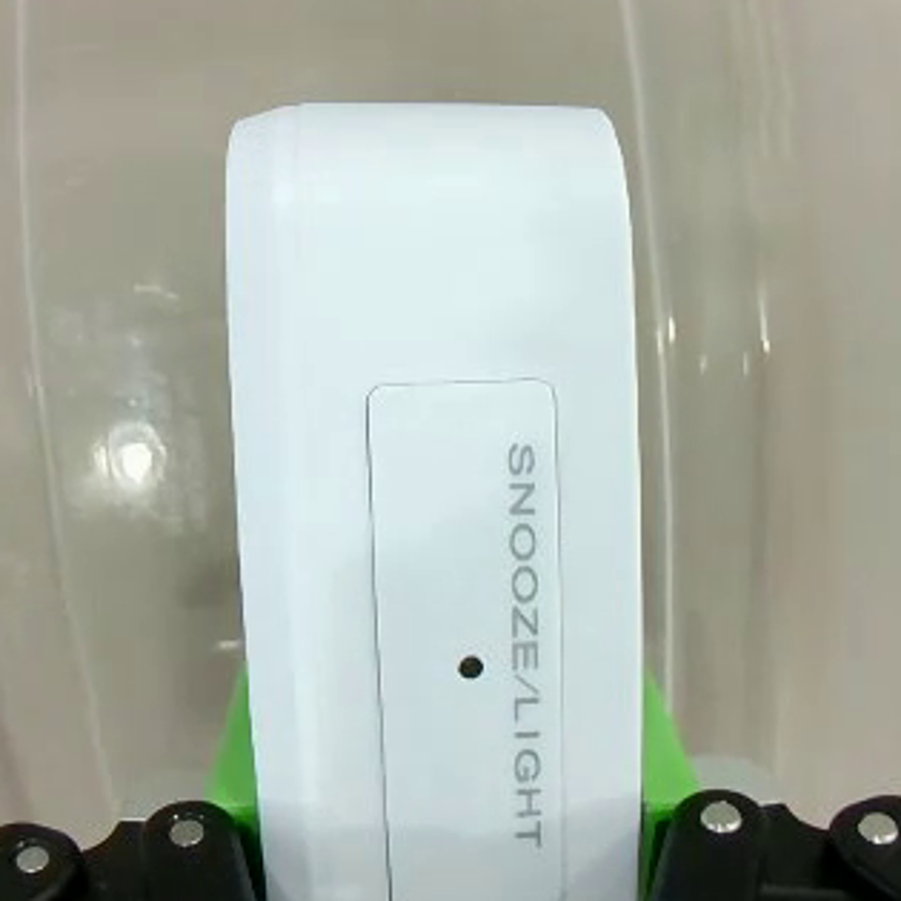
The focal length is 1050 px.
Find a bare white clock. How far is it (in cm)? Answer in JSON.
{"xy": [427, 647], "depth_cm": 10.7}
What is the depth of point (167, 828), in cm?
10.5
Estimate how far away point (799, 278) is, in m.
0.188
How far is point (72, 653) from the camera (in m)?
0.191
